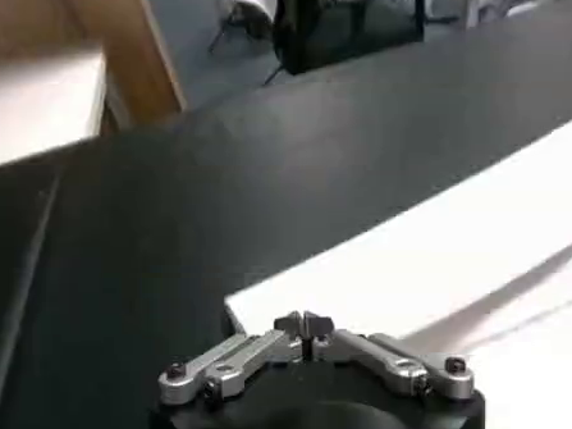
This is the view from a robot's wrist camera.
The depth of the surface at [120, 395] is 11.4 inches.
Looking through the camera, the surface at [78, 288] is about 14.9 inches away.
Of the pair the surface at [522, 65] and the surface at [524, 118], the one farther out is the surface at [522, 65].
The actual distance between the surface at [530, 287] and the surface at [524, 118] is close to 9.4 inches.
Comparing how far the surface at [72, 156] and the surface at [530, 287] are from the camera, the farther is the surface at [72, 156].
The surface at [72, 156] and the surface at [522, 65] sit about 23.6 inches from each other.
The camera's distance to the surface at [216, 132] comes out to 21.7 inches.
